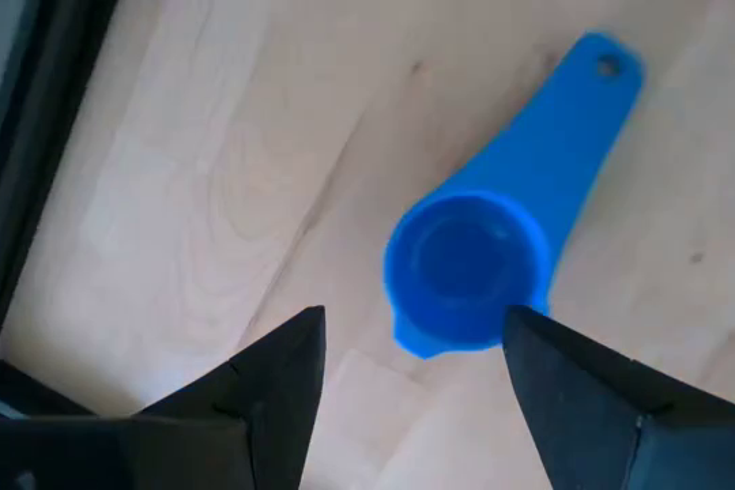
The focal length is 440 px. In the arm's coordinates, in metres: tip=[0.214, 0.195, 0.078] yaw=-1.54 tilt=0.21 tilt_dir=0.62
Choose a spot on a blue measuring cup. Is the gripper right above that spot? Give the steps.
Blue measuring cup: at (490, 252)
Where the gripper would land: (429, 270)
Offset right in the image ≈ 0.023 m
Offset up in the image ≈ 0.007 m
Image right, in the arm's axes = (cos(yaw), sin(yaw)) = (cos(-1.54), sin(-1.54)) = (0.031, -1.000)
Image up, in the arm's axes = (-sin(yaw), cos(yaw)) = (1.000, 0.031)
Move = offset right × image right + offset up × image up = 0.023 × (0.031, -1.000) + 0.007 × (1.000, 0.031) = (0.008, -0.023) m
Goal = tip + move = (0.214, 0.195) + (0.008, -0.023) = (0.222, 0.172) m
Distance to move = √(0.008² + (-0.023)²) = 0.024 m
Lined up (within 0.02 m)? 0.024 ≥ 0.02, so no
